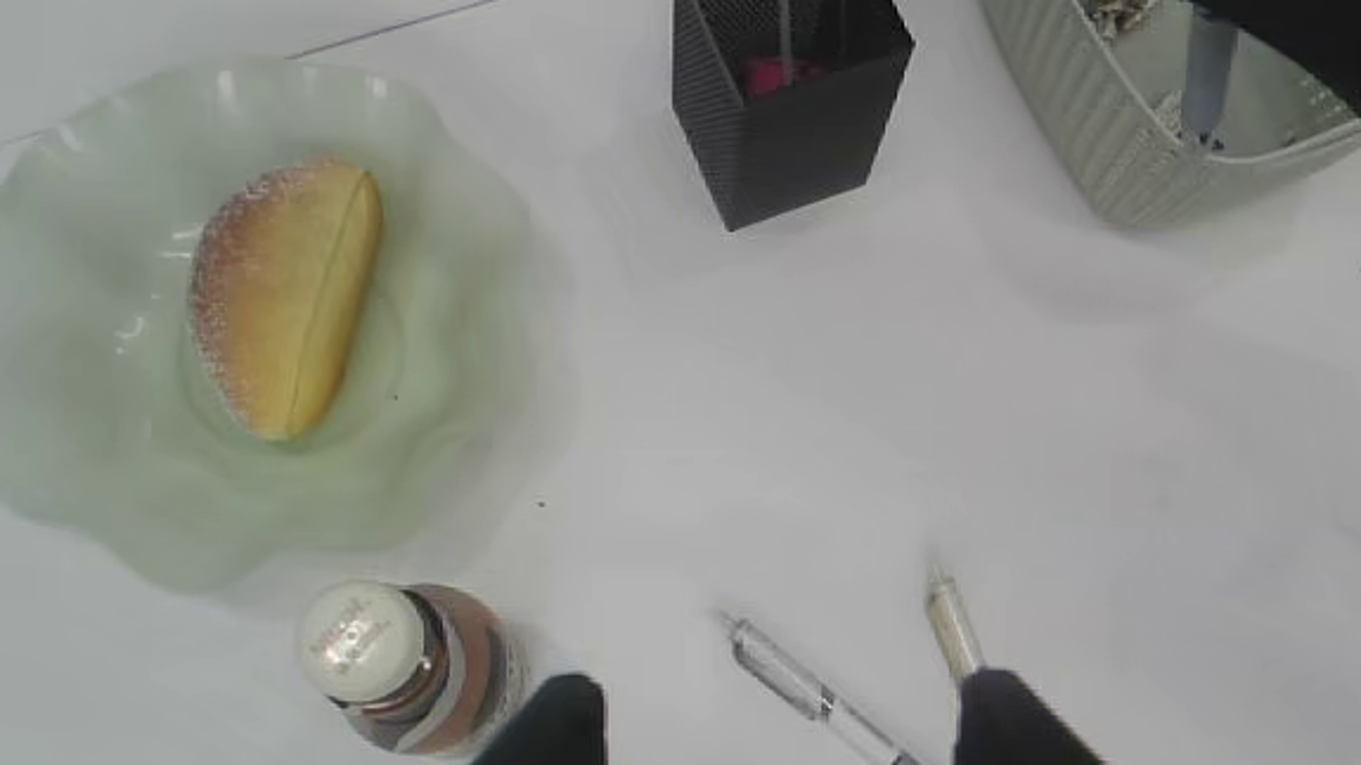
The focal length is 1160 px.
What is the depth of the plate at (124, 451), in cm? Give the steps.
True span ~ 20.4 cm
Opposite edges: (263, 60), (263, 557)
Apparent span = 557 - 60 = 497 px
Depth = focal length * true span / apparent span = 1160 * 20.4 / 497 = 47.6 cm
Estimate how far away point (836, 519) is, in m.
0.50
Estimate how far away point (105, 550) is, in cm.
47.7
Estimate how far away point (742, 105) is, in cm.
43.3
